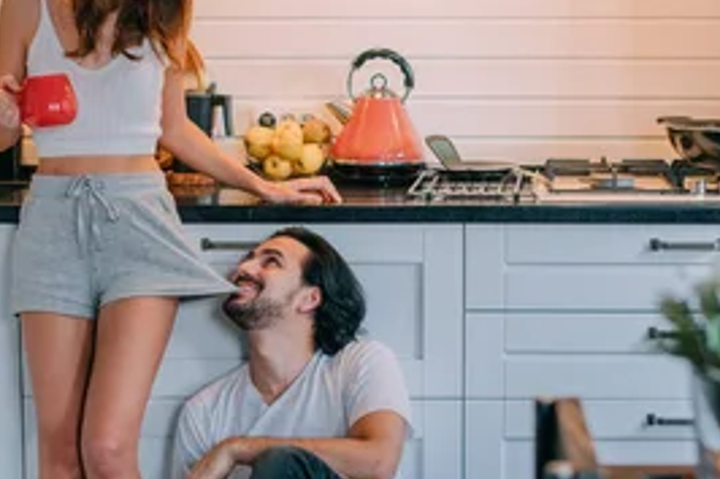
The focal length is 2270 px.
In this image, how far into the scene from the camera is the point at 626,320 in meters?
4.45

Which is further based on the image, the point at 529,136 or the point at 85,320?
the point at 529,136

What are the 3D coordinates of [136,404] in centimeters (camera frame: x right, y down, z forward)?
(-41, 30, 417)

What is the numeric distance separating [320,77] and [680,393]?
115cm

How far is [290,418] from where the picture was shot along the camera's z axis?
4168 millimetres

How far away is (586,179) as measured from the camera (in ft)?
15.4

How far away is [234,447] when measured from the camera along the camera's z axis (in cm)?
395

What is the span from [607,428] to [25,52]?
1.35 metres

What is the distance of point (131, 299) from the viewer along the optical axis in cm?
414

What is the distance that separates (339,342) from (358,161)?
66 cm

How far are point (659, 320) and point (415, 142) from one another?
2.31ft

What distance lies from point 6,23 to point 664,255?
134 cm

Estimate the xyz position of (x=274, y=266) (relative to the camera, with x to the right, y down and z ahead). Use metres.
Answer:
(-0.16, 0.05, 4.23)

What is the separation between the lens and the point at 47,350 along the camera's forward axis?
165 inches

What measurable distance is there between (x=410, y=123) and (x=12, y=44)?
99 cm

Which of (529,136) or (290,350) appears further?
(529,136)

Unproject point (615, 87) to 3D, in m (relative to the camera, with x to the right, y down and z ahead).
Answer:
(0.57, -0.34, 5.05)

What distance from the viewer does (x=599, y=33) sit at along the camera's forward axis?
16.5 feet

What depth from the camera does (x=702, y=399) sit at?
234 centimetres

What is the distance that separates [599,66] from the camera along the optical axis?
5.05 meters
